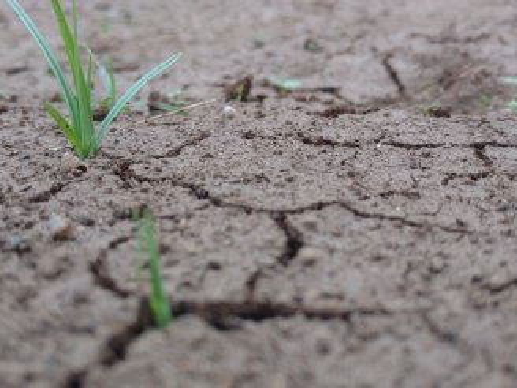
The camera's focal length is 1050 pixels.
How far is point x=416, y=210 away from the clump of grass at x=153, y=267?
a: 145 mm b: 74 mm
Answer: a
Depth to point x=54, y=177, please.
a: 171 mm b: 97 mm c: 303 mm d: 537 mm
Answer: d
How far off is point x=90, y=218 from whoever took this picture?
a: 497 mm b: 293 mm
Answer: a
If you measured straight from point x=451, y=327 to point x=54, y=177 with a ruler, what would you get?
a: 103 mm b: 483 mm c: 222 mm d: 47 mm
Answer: c
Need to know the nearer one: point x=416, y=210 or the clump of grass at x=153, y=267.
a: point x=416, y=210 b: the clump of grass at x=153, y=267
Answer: b
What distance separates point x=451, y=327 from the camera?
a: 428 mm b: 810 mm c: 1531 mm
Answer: a
